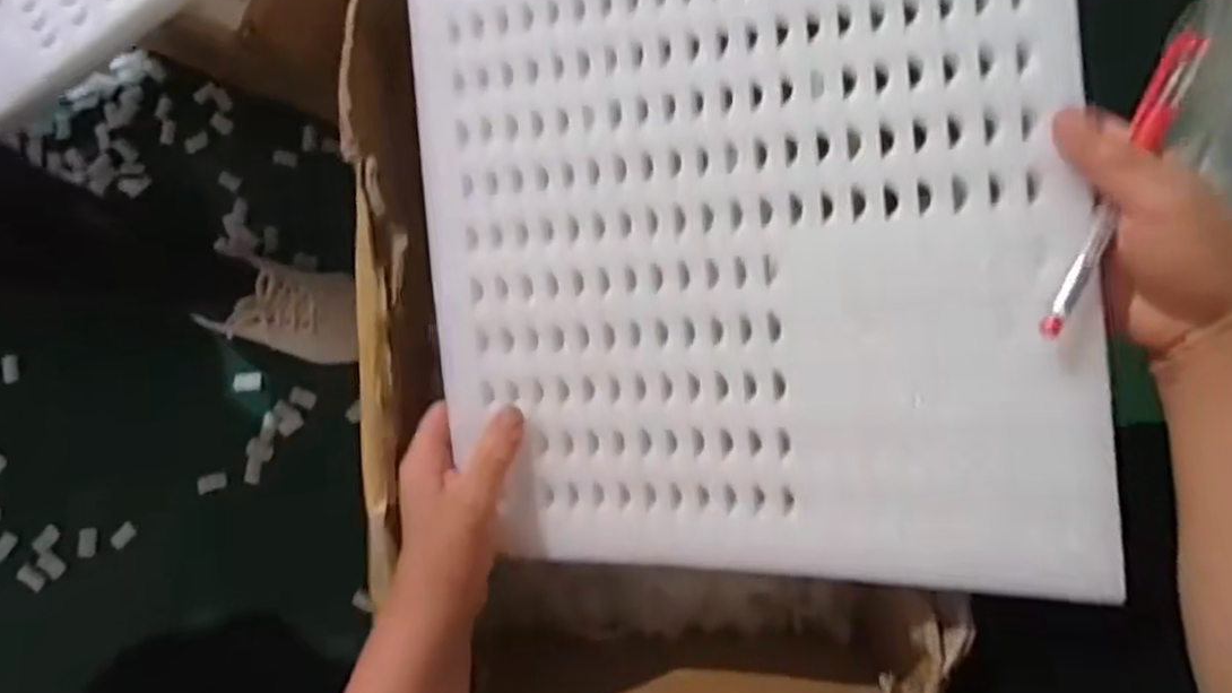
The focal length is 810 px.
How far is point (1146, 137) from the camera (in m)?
0.345
